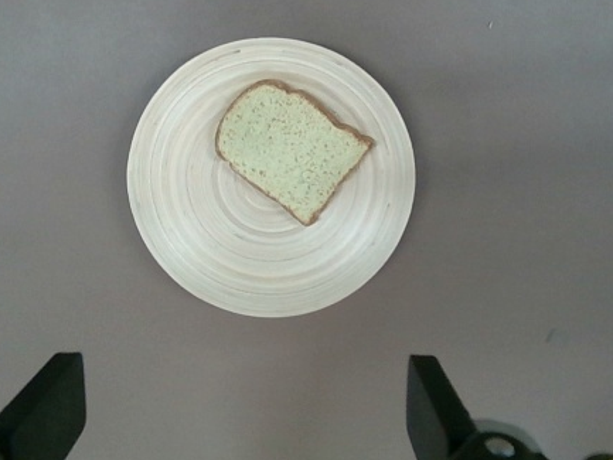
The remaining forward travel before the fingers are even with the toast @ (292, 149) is 16.4 in.
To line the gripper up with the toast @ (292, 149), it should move 0.9 in right and 2.3 in up.
